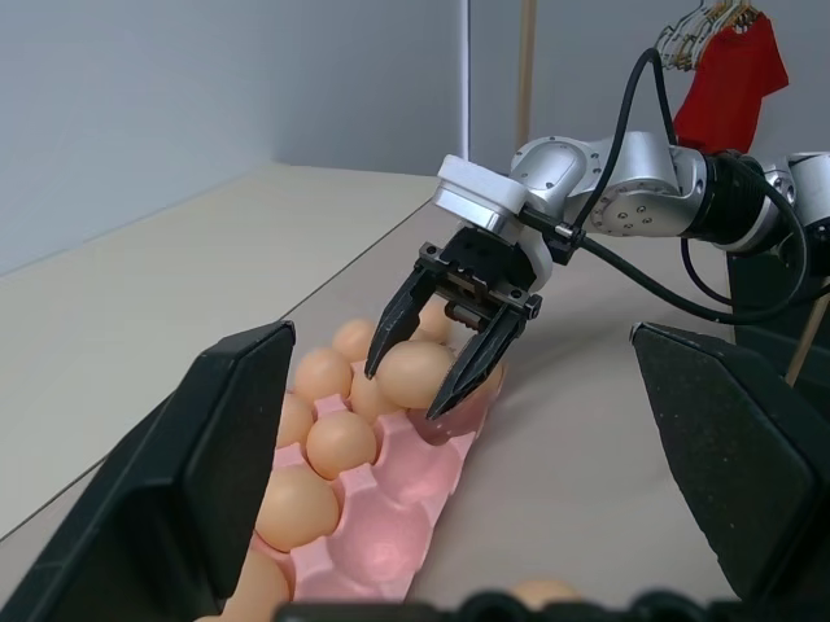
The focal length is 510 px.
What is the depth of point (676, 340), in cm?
8.9
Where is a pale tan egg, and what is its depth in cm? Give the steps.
Position in the image: (298, 511)
Opposite edges: (277, 469), (308, 542)
Size in the image = √((308 - 277)² + (542 - 469)²) = 79 px
Real size ≈ 3.8 cm
Distance = focal length × real size / size in the image = 510 × 3.8 / 79 = 24.5 cm
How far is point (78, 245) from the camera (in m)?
0.69
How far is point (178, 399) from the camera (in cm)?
6.8
